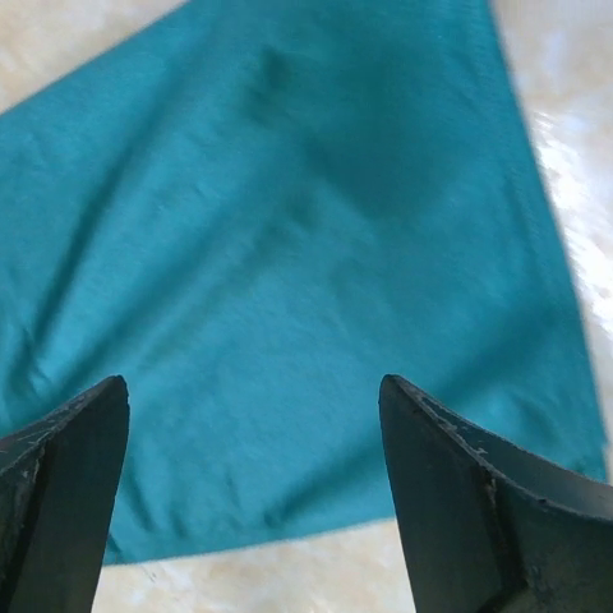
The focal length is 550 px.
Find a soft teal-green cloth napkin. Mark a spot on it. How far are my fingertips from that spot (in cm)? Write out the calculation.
Where the fingertips would meet: pixel (253, 386), depth: about 14.9 cm
Soft teal-green cloth napkin: pixel (239, 226), depth: about 22.7 cm
Ahead = object depth - fingertip depth = 22.7 - 14.9 = 7.8 cm
Right of the fingertips: about -0.8 cm
Down from the fingertips: about -5.5 cm
Total distance = sqrt(ahead^2 + right^2 + down^2) = sqrt(7.8^2 + (-0.8)^2 + (-5.5)^2) = 9.6 cm
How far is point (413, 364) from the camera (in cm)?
22.2
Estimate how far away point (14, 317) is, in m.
0.276
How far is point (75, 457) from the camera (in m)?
0.105
